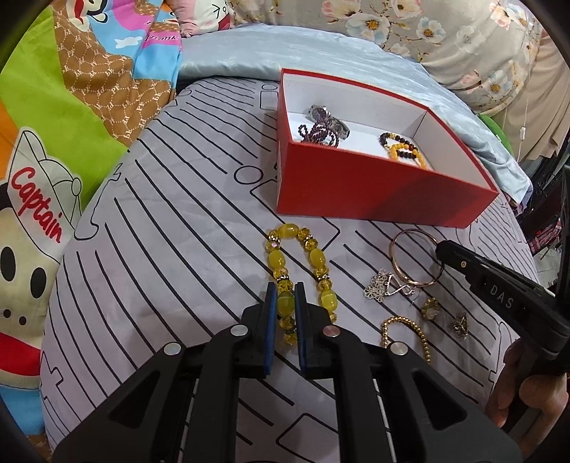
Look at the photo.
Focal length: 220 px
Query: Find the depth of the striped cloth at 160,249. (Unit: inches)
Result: 5.4
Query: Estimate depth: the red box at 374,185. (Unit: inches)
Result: 5.6
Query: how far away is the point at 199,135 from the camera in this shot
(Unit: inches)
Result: 8.3
